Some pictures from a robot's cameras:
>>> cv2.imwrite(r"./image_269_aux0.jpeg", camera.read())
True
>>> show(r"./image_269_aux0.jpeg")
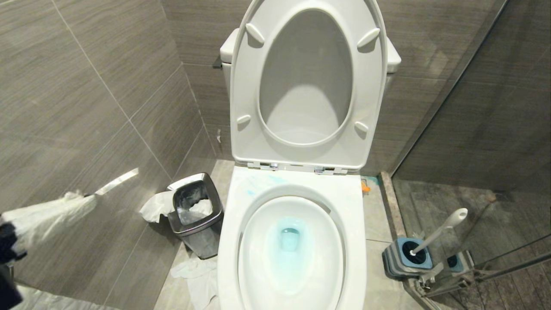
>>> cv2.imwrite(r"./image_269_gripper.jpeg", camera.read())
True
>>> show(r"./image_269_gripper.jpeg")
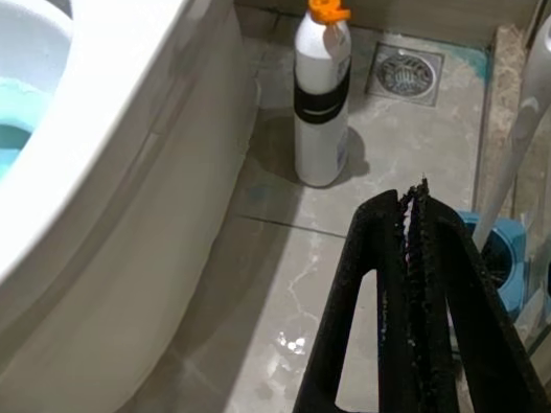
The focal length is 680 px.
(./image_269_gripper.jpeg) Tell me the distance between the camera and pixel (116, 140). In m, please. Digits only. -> 0.425
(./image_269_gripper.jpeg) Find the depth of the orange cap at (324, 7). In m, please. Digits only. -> 0.657
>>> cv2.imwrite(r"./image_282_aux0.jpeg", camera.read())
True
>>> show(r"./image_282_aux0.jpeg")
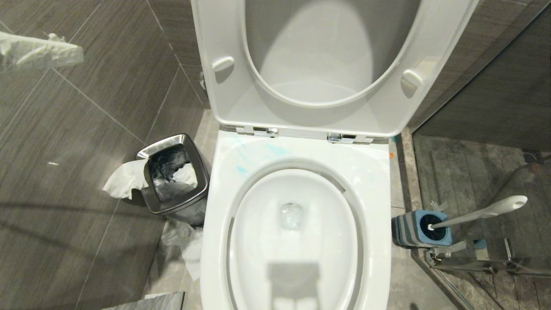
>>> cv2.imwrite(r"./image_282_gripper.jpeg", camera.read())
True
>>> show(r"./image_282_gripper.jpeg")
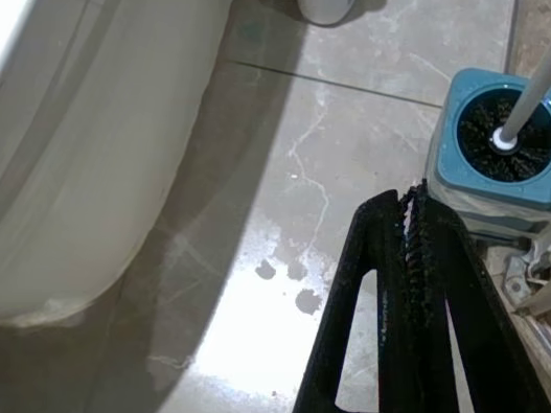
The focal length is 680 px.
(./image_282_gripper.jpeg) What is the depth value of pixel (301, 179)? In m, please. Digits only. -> 0.696
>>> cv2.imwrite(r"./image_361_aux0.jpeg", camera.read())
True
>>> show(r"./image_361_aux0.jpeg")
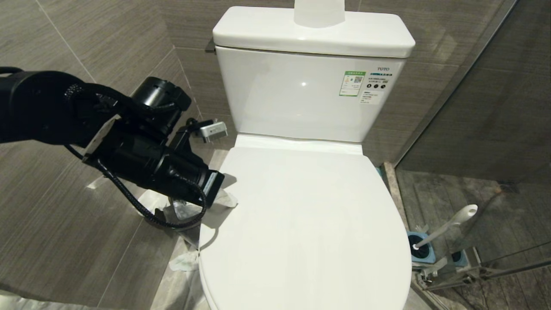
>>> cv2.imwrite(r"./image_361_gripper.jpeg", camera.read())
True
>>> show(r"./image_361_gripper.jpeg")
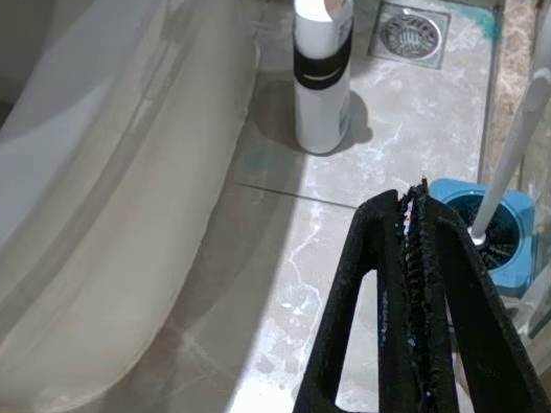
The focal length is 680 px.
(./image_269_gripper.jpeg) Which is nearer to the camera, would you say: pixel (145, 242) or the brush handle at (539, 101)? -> brush handle at (539, 101)
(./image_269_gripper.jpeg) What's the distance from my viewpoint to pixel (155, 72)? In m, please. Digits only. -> 0.454
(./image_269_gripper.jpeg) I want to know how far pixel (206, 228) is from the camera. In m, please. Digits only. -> 0.801
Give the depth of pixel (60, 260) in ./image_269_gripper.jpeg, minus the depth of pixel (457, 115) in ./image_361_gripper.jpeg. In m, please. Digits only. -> -0.451
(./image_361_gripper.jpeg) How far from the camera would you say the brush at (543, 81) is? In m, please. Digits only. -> 0.419
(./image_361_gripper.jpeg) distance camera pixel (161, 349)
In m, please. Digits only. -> 0.737
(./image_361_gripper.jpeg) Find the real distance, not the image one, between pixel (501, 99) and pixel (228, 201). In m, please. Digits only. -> 0.356
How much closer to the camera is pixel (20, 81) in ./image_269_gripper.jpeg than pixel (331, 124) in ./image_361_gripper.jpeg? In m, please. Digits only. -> 0.176
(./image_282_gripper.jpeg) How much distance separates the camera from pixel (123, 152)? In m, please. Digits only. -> 0.594
